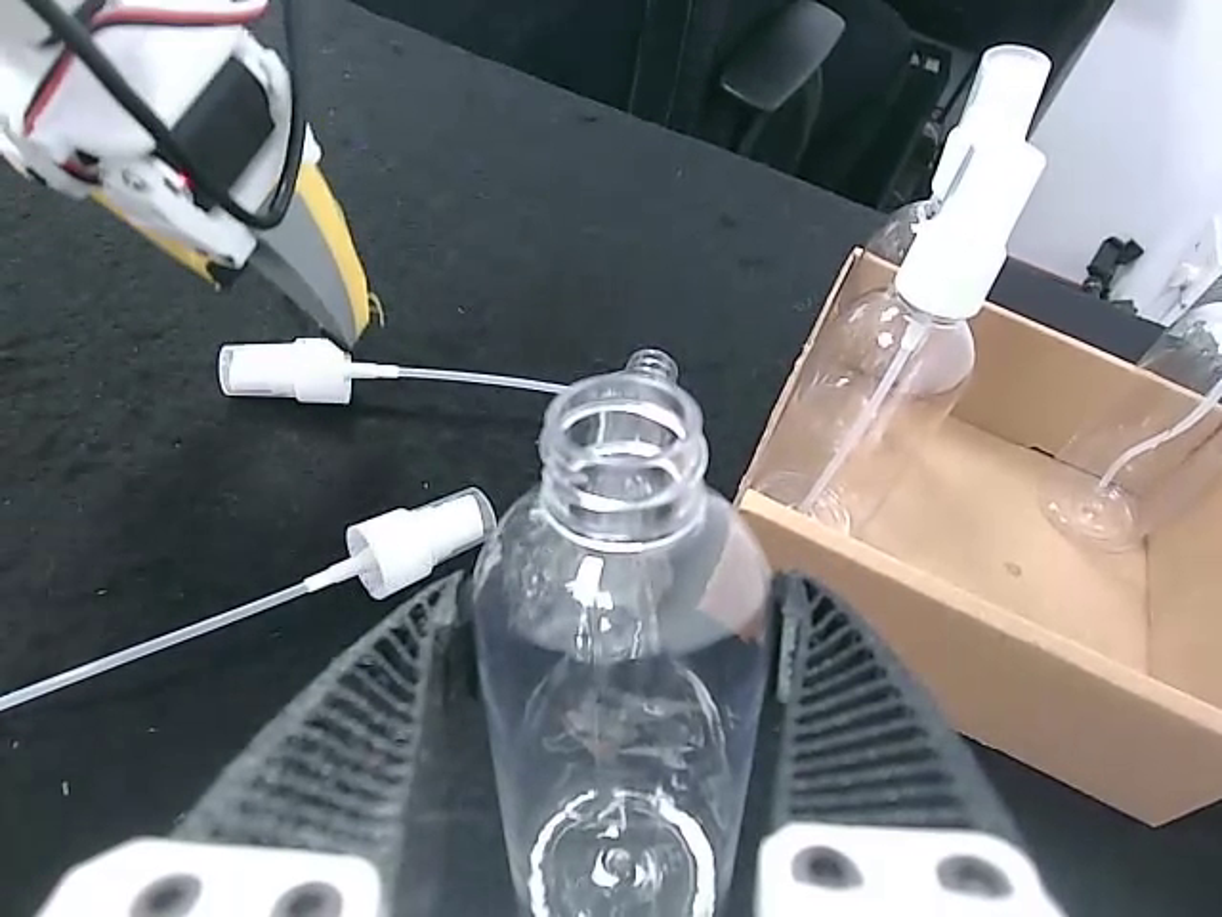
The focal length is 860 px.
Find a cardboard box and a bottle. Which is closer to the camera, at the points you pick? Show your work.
Cardboard box: pixel (1072, 658), depth ≈ 23.6 cm
Bottle: pixel (621, 591), depth ≈ 10.7 cm
Compare the depths: 10.7 < 23.6
Closer: bottle
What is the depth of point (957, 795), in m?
0.084
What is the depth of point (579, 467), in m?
0.103
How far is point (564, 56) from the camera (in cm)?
85.8
